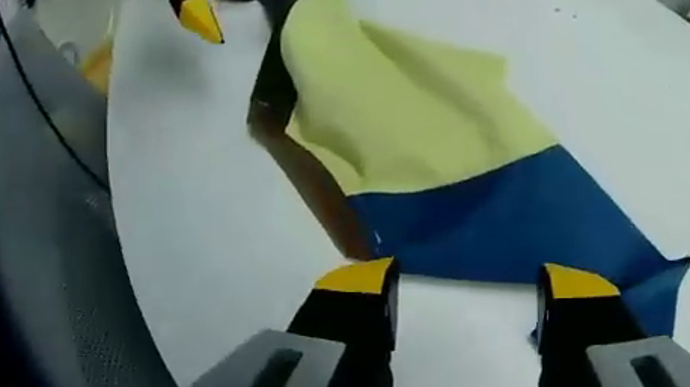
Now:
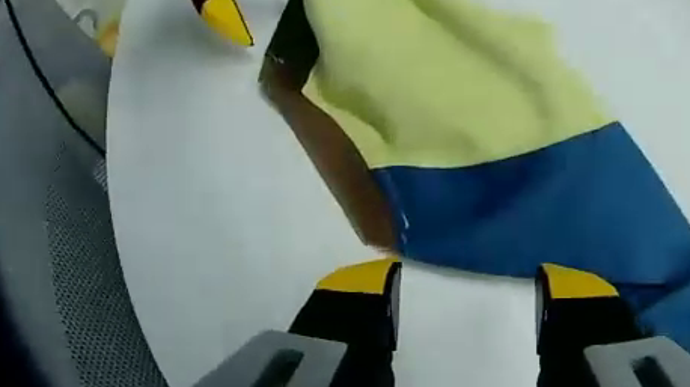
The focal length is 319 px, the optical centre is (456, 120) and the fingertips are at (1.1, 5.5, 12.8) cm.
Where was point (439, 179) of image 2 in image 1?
[405, 203]
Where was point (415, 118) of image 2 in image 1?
[382, 150]
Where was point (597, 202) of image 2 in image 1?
[544, 215]
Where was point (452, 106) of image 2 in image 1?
[413, 139]
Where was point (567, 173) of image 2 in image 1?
[515, 192]
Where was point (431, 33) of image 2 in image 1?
[393, 74]
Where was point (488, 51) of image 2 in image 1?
[445, 89]
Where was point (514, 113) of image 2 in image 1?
[466, 142]
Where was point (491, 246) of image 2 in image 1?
[460, 256]
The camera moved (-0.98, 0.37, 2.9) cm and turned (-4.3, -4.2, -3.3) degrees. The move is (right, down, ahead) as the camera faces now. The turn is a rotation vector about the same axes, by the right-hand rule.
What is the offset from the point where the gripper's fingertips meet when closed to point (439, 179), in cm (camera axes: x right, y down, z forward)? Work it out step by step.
Same point in image 1: (405, 203)
Lens distortion: small
Corrected for the turn = (405, 203) rotated by (4.3, 4.2, 3.3) degrees = (425, 175)
Disparity in x = 425 - 439 = -14 px
Pixels from centre = 425 - 456 = -31 px
Depth = (focal length * move right - pixels from centre * move ahead) / disparity = (319 * (-0.98) - (-31) * 2.9) / (-14) = (-312.62 - (-89.9)) / (-14) = -222.72 / (-14) = 15.9 cm
Right of the camera = (x - centre x) * depth / focal length = (439 - 456) * 15.9 / 319 = -0.8 cm
Down from the camera = (y - centre y) * depth / focal length = (179 - 120) * 15.9 / 319 = 2.9 cm
From the fingertips = (right, down, depth) - fingertips = (-0.8, 2.9, 15.9) - (1.1, 5.5, 12.8) = (-1.9, -2.6, 3.1) cm
Would closing now pinch that exact spot? no
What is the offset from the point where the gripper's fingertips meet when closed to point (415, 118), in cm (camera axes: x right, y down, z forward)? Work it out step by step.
Same point in image 1: (382, 150)
Lens distortion: small
Corrected for the turn = (382, 150) rotated by (4.3, 4.2, 3.3) degrees = (406, 122)
Disparity in x = 406 - 415 = -9 px, too small to triangulate
Depth by eye: about 16.7 cm
Right of the camera = (x - centre x) * depth / focal length = (415 - 456) * 16.7 / 319 = -2.1 cm
Down from the camera = (y - centre y) * depth / focal length = (118 - 120) * 16.7 / 319 = -0.1 cm
From the fingertips = (right, down, depth) - fingertips = (-2.1, -0.1, 16.7) - (1.1, 5.5, 12.8) = (-3.2, -5.6, 3.9) cm
Would closing now pinch that exact spot? no
